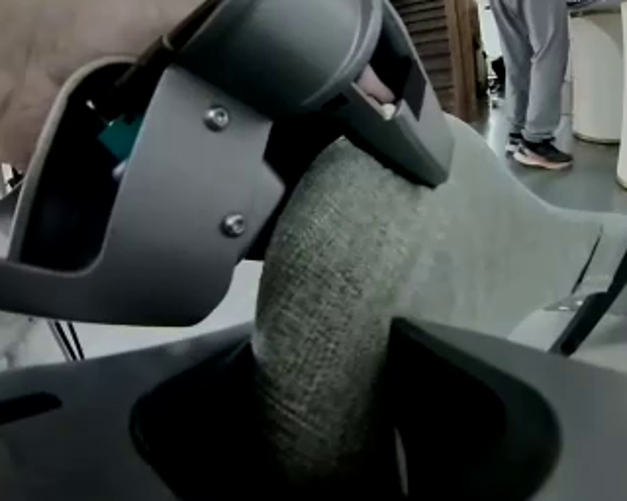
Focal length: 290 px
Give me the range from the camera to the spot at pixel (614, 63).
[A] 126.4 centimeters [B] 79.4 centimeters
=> [B]
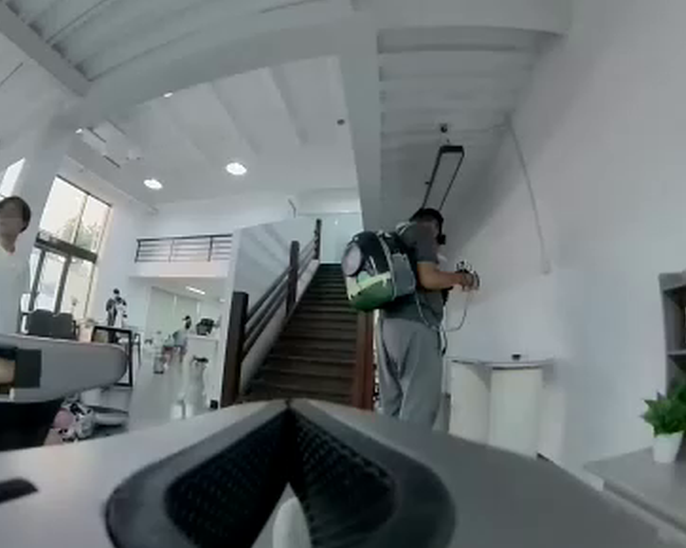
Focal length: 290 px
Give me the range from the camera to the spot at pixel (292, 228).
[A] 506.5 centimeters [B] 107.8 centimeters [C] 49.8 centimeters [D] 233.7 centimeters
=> [A]
